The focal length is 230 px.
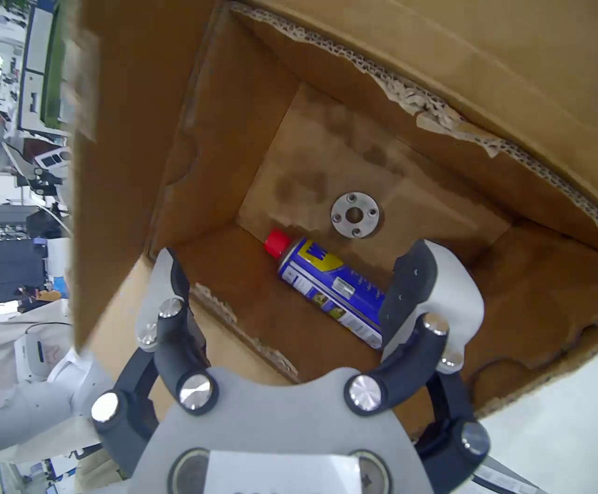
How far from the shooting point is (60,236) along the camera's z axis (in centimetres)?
224.6

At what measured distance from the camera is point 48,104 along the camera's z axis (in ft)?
3.445

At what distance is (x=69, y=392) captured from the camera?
1.294 ft

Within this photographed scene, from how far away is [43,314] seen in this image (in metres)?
0.722

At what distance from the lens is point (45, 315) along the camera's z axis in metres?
0.723
